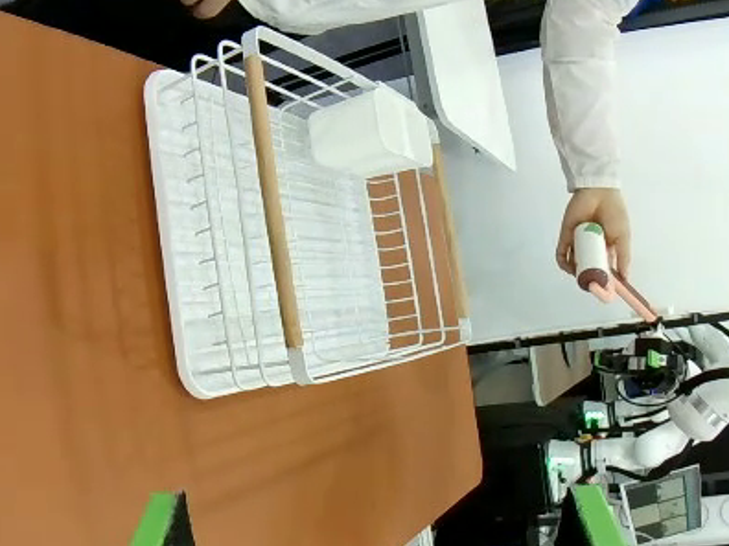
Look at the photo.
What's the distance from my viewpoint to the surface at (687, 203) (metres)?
2.36 metres
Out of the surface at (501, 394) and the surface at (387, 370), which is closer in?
The surface at (387, 370)
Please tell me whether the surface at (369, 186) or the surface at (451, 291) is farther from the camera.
The surface at (451, 291)
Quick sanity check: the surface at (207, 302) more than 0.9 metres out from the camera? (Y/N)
N
